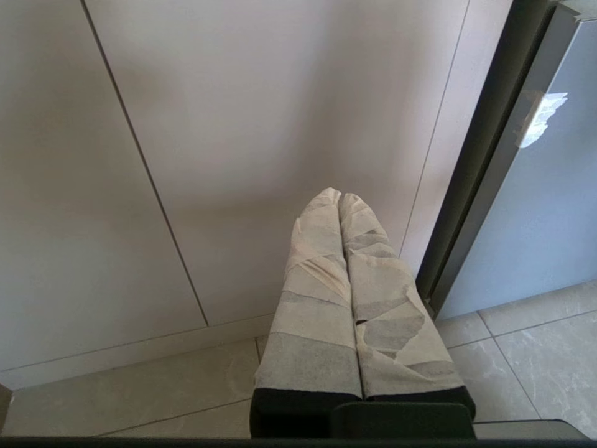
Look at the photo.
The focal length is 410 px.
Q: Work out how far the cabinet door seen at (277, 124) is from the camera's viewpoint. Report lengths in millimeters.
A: I'd say 569 millimeters.
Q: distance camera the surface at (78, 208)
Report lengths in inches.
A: The depth is 23 inches.
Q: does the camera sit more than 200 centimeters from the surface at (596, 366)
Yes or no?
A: no
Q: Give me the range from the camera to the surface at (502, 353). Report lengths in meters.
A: I'd say 1.01 meters.
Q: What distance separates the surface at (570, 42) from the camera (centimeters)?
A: That's 50 centimeters.
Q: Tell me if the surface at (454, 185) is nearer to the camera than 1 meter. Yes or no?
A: yes
